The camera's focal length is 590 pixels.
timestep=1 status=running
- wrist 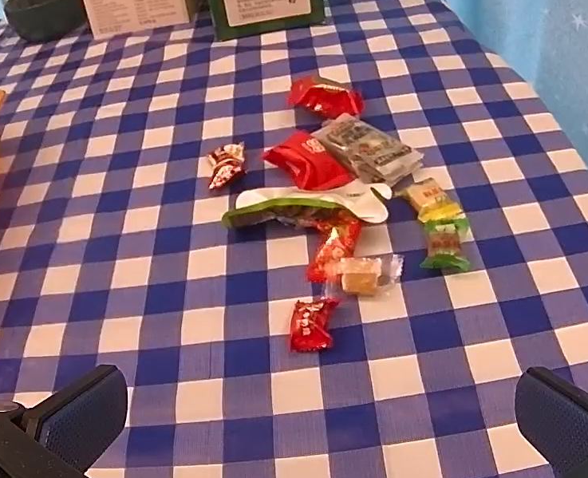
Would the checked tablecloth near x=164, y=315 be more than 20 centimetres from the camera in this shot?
Yes
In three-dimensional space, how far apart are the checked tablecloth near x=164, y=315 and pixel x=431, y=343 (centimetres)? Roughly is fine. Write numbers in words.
Seventeen centimetres
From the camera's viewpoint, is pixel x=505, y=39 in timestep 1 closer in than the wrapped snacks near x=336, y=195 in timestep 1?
No
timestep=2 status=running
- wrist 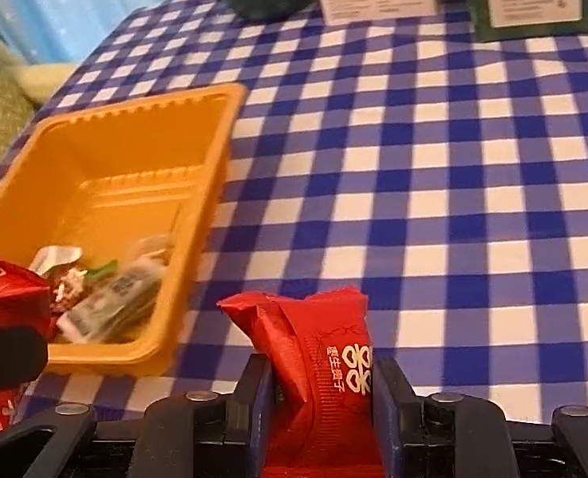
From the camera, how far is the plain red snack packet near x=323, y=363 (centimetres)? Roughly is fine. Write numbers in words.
Fourteen centimetres
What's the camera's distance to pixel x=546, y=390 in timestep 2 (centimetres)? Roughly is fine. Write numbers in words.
Thirty centimetres
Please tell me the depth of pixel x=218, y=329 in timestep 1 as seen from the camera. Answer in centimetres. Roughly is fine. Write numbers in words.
Thirty-seven centimetres
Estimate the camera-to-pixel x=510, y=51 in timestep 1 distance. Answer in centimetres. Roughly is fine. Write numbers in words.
Ninety-five centimetres
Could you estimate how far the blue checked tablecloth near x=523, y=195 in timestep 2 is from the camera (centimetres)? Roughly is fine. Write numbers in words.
Forty-one centimetres
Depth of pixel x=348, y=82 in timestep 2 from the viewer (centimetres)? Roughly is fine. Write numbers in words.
Fifty-seven centimetres
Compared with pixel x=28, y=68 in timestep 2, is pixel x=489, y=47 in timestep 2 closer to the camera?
Yes
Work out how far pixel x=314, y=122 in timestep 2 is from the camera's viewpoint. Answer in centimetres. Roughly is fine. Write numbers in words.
Fifty-three centimetres
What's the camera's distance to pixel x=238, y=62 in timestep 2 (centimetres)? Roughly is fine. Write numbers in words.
Sixty-six centimetres
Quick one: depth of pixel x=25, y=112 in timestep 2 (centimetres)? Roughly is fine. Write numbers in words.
One hundred thirty-one centimetres
